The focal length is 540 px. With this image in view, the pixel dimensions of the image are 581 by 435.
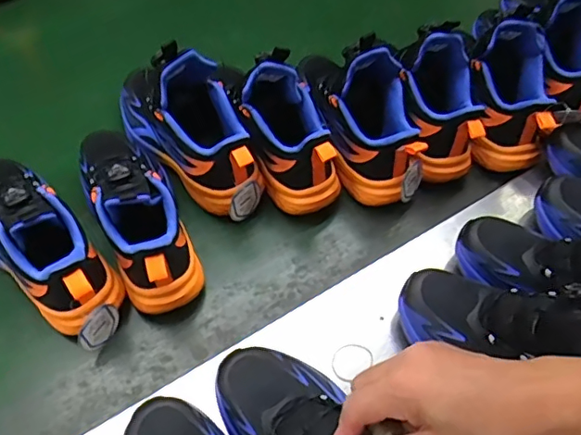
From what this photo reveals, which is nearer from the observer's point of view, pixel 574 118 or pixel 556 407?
pixel 556 407

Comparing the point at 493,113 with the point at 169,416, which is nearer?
the point at 169,416

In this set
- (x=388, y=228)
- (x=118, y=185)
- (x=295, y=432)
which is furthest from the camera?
(x=388, y=228)

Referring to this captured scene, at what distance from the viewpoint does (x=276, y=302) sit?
0.559 m

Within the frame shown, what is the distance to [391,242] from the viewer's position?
23.86 inches

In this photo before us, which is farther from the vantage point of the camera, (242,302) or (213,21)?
(213,21)

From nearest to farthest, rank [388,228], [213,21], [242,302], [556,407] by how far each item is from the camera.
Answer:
[556,407] < [242,302] < [388,228] < [213,21]

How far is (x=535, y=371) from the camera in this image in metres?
0.311

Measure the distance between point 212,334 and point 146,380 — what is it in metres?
0.076

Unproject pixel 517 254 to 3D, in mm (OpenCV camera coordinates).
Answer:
(214, 35, 507)

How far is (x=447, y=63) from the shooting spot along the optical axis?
24.49 inches

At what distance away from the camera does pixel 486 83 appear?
62.8 centimetres

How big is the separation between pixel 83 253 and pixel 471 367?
33.8 centimetres

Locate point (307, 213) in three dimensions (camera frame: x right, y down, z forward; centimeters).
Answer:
(1.9, -0.5, 61.1)

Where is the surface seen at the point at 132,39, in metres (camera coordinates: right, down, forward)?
(-0.276, -0.310, 0.930)

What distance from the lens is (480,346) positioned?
454 mm

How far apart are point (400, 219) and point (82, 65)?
0.636 meters

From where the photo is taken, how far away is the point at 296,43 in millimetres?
826

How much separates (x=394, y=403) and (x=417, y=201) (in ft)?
1.200

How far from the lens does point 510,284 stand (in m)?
0.504

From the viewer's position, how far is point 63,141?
0.681 metres

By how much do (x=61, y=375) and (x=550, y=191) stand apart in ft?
1.747

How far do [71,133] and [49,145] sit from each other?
0.102 feet
